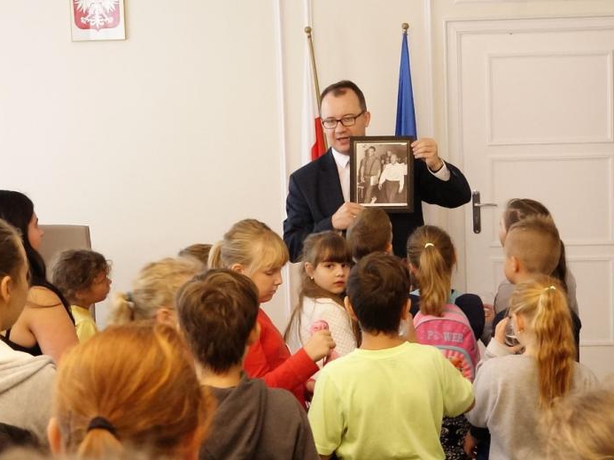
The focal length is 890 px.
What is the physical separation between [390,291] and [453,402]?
1.25 ft

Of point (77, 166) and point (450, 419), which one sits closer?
point (450, 419)

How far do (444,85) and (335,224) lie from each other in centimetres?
250

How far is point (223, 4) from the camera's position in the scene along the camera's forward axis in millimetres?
6258

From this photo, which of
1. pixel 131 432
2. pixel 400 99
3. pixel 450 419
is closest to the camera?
pixel 131 432

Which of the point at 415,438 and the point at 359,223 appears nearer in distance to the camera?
the point at 415,438

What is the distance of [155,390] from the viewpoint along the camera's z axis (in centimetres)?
131

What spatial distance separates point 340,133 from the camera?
4456 millimetres

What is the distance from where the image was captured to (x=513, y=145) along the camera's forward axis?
6.20 metres

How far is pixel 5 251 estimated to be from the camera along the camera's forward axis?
2181 millimetres

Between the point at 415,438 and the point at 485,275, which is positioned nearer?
the point at 415,438

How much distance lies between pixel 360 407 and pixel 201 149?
13.2 feet

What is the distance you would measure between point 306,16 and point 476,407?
4.02m

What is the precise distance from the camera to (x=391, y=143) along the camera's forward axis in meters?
4.35

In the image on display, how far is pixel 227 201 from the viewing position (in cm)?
633

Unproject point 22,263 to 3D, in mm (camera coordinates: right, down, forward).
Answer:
(-713, 83, 2225)

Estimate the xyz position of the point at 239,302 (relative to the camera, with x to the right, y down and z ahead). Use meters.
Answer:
(-0.17, 0.18, 2.18)

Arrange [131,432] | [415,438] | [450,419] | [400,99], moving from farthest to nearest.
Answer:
[400,99], [450,419], [415,438], [131,432]

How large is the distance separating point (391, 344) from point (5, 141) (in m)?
4.57

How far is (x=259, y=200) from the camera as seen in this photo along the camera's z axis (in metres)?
6.31

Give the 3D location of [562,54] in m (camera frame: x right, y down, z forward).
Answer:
(1.77, -1.22, 6.15)

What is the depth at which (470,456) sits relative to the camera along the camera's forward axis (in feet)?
10.4

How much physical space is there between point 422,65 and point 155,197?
2110mm
